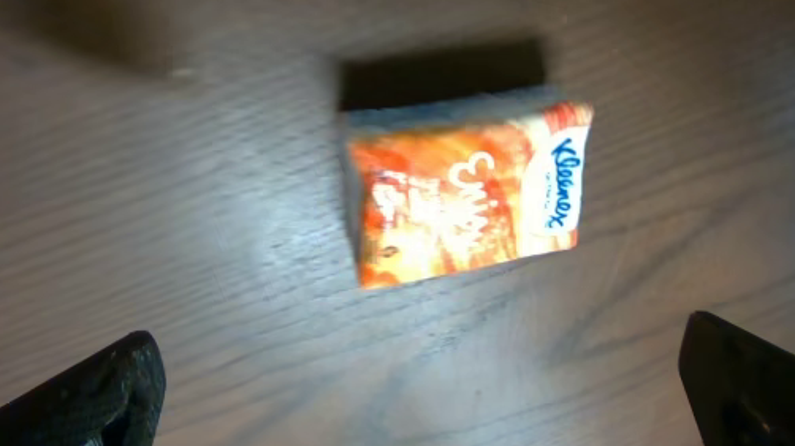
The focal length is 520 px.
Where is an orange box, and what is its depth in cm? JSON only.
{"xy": [472, 187], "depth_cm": 14.7}
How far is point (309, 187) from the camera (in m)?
0.168
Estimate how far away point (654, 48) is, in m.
0.181
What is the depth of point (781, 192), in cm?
22.8
